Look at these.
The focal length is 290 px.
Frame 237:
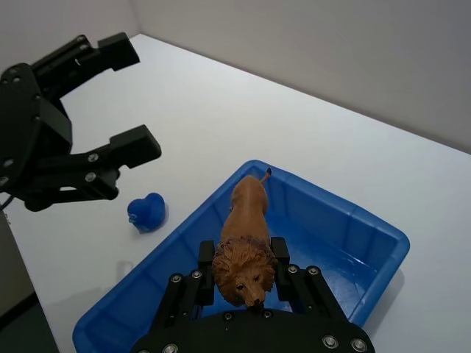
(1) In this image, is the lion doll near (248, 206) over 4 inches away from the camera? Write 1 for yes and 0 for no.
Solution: 1
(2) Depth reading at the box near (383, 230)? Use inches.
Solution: 9.5
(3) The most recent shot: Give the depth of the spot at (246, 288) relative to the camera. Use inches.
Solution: 5.4
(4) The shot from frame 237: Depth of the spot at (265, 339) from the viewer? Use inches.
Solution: 4.3
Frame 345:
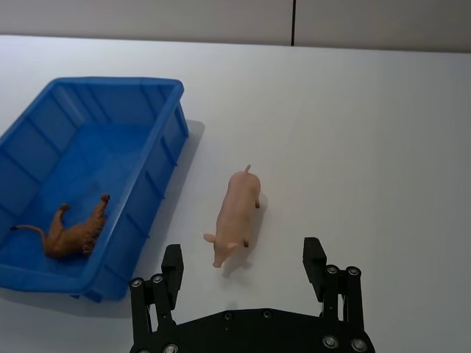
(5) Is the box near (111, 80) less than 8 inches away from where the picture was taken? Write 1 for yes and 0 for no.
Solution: 0
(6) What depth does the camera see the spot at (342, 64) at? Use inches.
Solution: 16.9
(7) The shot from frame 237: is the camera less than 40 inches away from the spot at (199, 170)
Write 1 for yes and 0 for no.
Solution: 1
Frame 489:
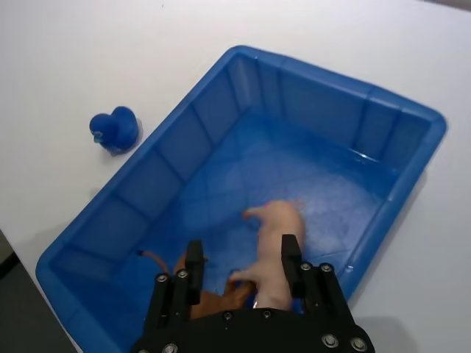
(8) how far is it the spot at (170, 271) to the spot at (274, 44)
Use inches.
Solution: 11.0
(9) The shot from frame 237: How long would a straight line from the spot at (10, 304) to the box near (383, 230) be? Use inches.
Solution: 48.2
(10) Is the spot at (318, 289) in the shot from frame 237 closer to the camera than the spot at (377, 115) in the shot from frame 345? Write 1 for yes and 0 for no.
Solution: 1
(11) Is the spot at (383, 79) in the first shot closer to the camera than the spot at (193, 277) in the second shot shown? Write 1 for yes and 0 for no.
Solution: 0
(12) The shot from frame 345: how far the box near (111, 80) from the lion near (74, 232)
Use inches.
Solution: 7.2
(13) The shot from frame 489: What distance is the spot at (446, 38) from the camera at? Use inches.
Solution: 11.5
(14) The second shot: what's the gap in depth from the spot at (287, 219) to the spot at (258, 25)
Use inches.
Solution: 6.9
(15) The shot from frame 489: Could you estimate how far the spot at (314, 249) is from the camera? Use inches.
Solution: 9.0
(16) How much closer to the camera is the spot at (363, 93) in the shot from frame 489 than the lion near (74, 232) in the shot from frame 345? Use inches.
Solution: 2.9
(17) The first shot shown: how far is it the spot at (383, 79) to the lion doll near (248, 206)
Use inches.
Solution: 13.4
